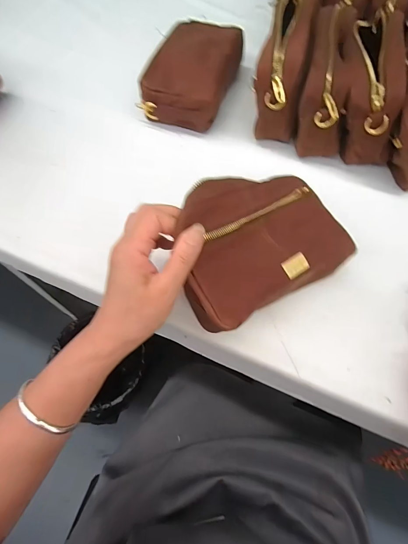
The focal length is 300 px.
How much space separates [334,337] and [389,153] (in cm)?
26.7

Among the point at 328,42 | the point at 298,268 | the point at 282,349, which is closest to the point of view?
the point at 298,268

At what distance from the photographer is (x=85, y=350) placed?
24.3 centimetres

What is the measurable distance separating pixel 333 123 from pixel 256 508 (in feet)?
1.654

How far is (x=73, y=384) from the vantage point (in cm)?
23.9

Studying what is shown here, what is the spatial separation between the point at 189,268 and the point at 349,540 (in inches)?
17.42

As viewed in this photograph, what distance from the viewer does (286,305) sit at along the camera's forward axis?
0.330 meters

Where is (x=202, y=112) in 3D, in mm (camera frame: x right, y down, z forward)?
(-3, -226, 427)

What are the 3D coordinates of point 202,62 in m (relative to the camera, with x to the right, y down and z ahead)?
(-0.002, -0.297, 0.427)

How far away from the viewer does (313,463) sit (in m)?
0.438

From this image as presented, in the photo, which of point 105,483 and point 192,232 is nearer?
point 192,232

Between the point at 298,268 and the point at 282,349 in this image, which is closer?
the point at 298,268

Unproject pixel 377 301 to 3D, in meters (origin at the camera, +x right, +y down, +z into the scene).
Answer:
(0.196, 0.033, 0.340)

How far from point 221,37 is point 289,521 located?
68.3cm

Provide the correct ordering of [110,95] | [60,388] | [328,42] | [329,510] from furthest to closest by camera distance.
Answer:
[110,95], [329,510], [328,42], [60,388]

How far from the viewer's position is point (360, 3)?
0.464 metres

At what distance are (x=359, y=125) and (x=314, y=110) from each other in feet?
0.197

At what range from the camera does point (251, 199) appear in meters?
0.298

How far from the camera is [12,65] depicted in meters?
0.481

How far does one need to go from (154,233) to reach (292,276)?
0.132 m

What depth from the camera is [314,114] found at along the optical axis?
37.2 centimetres

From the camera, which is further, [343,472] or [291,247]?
[343,472]

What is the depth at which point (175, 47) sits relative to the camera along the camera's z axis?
1.471 ft
